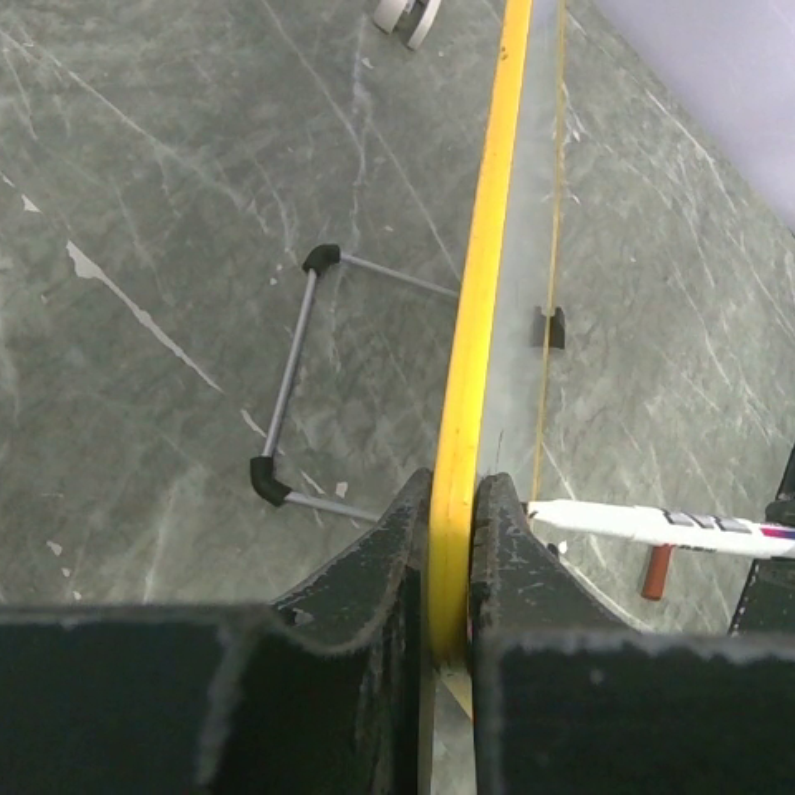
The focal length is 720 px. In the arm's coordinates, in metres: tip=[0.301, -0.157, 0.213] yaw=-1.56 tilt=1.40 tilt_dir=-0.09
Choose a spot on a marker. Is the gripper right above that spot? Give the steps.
Marker: at (651, 525)
Going straight down, the gripper lands at: (221, 633)
Offset right in the picture ≈ 0.067 m
Offset up in the picture ≈ 0.007 m
Picture right, in the arm's axes = (cos(yaw), sin(yaw)) = (cos(-1.56), sin(-1.56)) = (0.011, -1.000)
Picture up, in the arm's axes = (-sin(yaw), cos(yaw)) = (1.000, 0.011)
Move = offset right * picture right + offset up * picture up = 0.067 * (0.011, -1.000) + 0.007 * (1.000, 0.011) = (0.008, -0.067) m
Goal = tip + move = (0.301, -0.157) + (0.008, -0.067) = (0.309, -0.224) m
Length of the move = sqrt(0.008^2 + (-0.067)^2) = 0.067 m
Lined up (within 0.02 m)? 0.067 >= 0.02, so no
